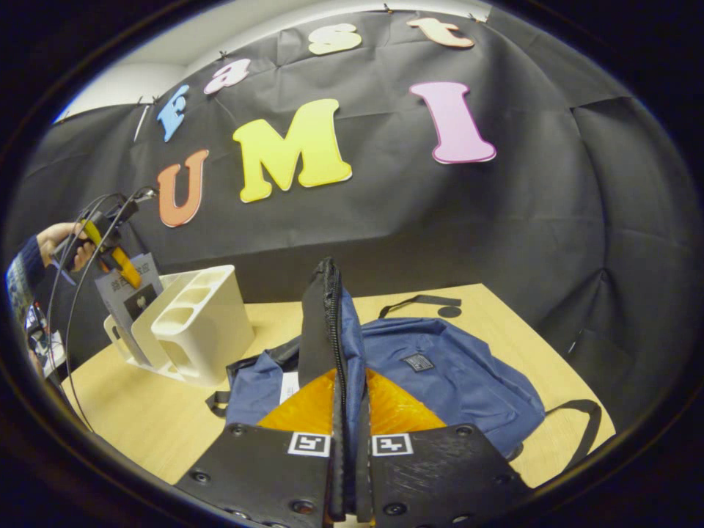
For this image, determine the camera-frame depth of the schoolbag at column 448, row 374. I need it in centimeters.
I'd estimate 28.1 cm.

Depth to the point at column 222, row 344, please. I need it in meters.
The camera is 0.380 m from the point at column 222, row 344.

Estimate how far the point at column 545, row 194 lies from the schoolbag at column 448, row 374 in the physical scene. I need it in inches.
24.8 in

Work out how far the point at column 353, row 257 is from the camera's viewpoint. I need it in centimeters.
65.9 cm, roughly.

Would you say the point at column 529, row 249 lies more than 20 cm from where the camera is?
Yes.

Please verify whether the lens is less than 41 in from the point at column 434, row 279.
Yes.

